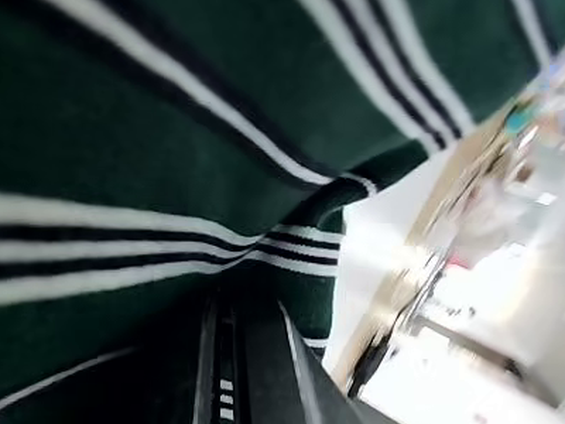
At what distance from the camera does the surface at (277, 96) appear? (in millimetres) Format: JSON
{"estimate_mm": 69}
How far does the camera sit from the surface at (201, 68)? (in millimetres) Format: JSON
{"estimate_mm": 61}
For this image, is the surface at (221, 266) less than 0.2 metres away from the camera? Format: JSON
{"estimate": true}
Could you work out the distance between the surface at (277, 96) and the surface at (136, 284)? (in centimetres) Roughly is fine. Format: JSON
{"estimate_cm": 4}
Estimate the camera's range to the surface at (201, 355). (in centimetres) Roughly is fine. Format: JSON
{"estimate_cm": 7}
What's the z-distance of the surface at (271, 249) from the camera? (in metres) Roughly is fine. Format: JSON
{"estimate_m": 0.10}
